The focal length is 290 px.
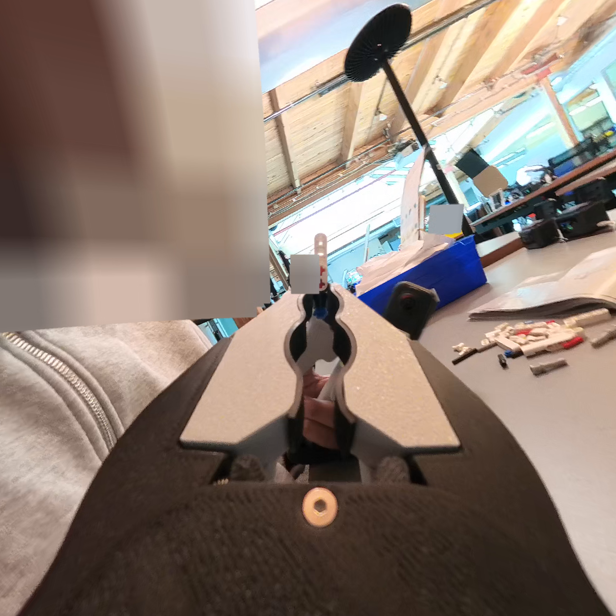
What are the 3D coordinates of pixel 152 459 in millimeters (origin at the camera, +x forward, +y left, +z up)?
(62, 33, -32)

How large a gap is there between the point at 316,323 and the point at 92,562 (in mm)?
170

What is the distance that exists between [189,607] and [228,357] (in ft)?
0.178

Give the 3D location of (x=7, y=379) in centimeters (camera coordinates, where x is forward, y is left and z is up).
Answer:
(15.6, 15.4, -3.7)

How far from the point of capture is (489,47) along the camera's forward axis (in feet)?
14.125

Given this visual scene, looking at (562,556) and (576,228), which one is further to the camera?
(576,228)

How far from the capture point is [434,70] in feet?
14.403

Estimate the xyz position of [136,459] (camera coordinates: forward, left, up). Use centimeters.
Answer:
(6.2, 3.6, -3.2)

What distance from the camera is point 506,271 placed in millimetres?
586

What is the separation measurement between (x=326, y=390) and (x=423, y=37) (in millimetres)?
4504

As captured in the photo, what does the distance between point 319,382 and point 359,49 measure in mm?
1924

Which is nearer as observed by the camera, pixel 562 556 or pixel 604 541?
pixel 562 556

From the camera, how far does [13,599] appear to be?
0.369 feet

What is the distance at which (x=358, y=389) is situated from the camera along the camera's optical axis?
76mm

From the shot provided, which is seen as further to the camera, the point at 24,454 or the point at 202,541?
the point at 24,454

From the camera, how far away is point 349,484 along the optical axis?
53 millimetres

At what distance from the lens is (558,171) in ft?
8.584

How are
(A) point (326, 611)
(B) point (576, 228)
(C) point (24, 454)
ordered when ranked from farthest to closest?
(B) point (576, 228), (C) point (24, 454), (A) point (326, 611)

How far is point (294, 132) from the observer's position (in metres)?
4.513

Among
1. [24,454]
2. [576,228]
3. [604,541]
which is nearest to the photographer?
[604,541]

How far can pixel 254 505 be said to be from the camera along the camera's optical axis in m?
0.050

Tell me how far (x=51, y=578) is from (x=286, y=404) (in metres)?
0.047

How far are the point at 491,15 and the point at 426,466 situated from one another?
6315mm
